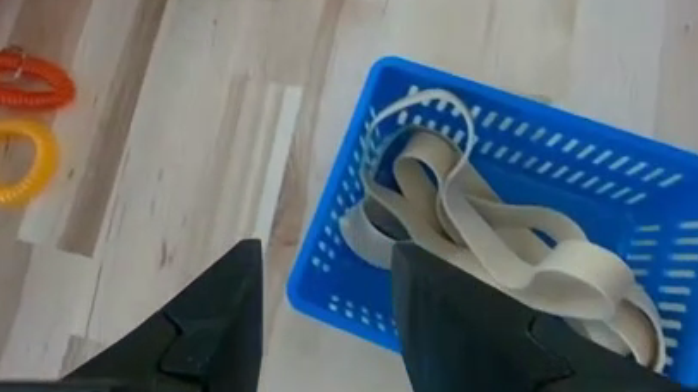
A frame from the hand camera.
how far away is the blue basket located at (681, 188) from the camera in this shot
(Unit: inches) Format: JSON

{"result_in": 9.9}

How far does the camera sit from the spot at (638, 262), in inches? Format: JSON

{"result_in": 10.7}

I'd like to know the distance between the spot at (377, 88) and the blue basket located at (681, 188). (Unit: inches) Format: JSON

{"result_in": 5.2}

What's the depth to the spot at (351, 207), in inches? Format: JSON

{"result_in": 10.2}

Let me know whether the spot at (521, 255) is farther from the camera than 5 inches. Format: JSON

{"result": true}

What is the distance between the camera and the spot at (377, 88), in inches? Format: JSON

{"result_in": 9.4}

